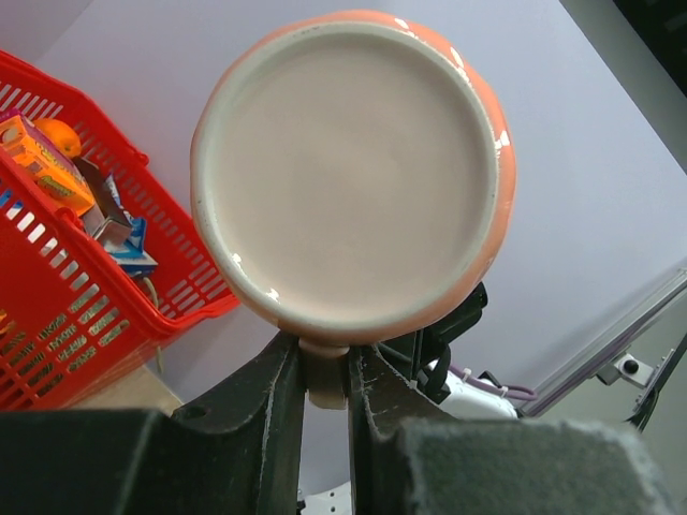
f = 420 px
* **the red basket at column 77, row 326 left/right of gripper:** left
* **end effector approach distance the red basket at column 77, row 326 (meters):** 0.15
